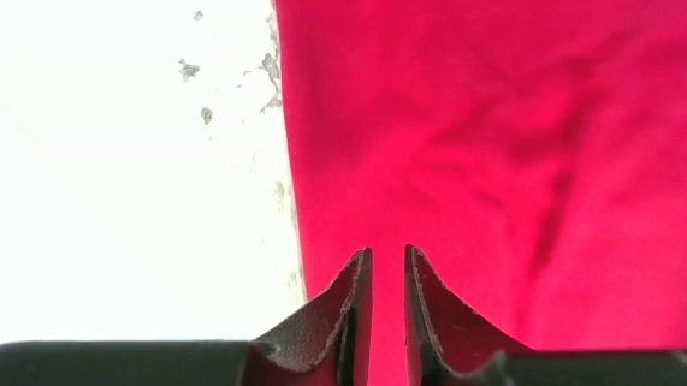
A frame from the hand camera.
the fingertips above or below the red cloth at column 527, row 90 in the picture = below
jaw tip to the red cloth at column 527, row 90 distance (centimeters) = 9
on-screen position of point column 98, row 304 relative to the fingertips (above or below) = below
